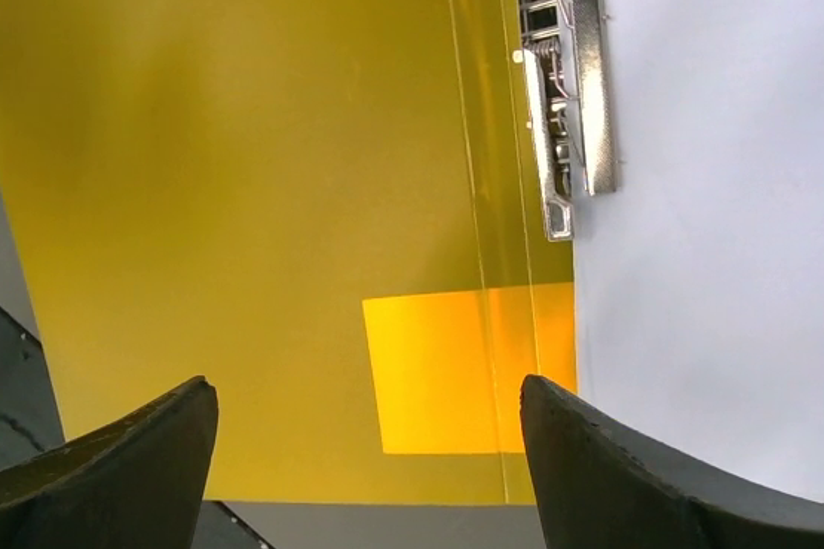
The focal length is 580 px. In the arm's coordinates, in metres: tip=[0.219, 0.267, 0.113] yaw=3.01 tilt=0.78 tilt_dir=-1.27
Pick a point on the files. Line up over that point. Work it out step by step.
Files: pixel (717, 187)
Where the gripper would land: (463, 319)
Gap right in the image ≈ 0.087 m
Gap up in the image ≈ 0.053 m
Image right, in the arm's axes = (cos(yaw), sin(yaw)) = (cos(3.01), sin(3.01)) = (-0.991, 0.131)
Image up, in the arm's axes = (-sin(yaw), cos(yaw)) = (-0.131, -0.991)
Move = gap right × image right + gap up × image up = 0.087 × (-0.991, 0.131) + 0.053 × (-0.131, -0.991) = (-0.093, -0.041) m
Target = tip + move = (0.219, 0.267) + (-0.093, -0.041) = (0.126, 0.226) m
Distance to move = √((-0.093)² + (-0.041)²) = 0.102 m
Lined up before moving (within 0.02 m)? 0.102 ≥ 0.02, so no
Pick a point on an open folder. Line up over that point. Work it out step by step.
Open folder: pixel (205, 172)
Where the gripper would land: (463, 319)
Gap right in the image ≈ -0.122 m
Gap up in the image ≈ 0.060 m
Image right, in the arm's axes = (cos(yaw), sin(yaw)) = (cos(3.01), sin(3.01)) = (-0.991, 0.131)
Image up, in the arm's axes = (-sin(yaw), cos(yaw)) = (-0.131, -0.991)
Move = gap right × image right + gap up × image up = -0.122 × (-0.991, 0.131) + 0.060 × (-0.131, -0.991) = (0.113, -0.075) m
Target = tip + move = (0.219, 0.267) + (0.113, -0.075) = (0.332, 0.192) m
Distance to move = √(0.113² + (-0.075)²) = 0.136 m
Lined up before moving (within 0.02 m)? 0.136 ≥ 0.02, so no
